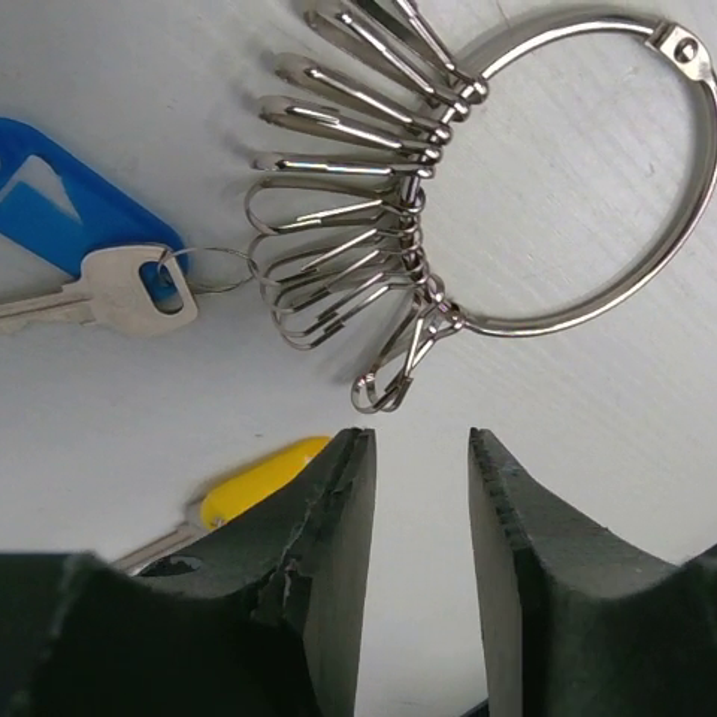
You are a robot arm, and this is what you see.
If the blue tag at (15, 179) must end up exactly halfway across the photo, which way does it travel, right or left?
right
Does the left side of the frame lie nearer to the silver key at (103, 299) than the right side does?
yes
